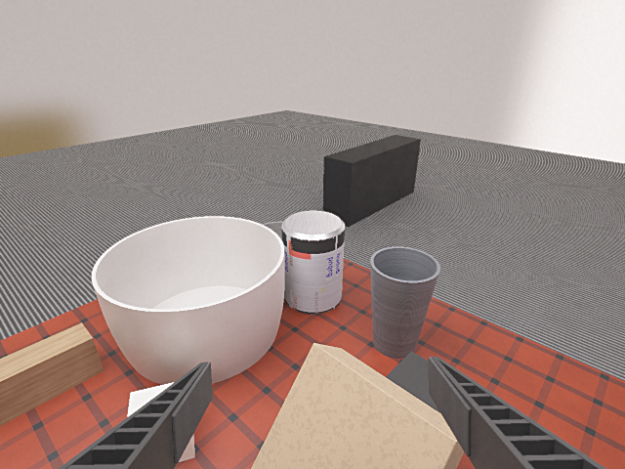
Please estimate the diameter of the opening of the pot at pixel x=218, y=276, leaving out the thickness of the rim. 7 inches
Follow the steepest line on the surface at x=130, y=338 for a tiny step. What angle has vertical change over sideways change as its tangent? 87°
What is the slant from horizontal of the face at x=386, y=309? 84°
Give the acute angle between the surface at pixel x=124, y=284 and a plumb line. 5°
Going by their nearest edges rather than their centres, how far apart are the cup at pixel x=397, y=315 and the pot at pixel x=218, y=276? 3 inches
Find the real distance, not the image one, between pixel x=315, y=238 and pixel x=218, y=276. 7 inches
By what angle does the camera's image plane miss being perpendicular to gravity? 63°
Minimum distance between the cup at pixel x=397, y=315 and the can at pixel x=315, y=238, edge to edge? 2 inches
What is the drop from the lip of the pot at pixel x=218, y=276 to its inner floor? 4 inches
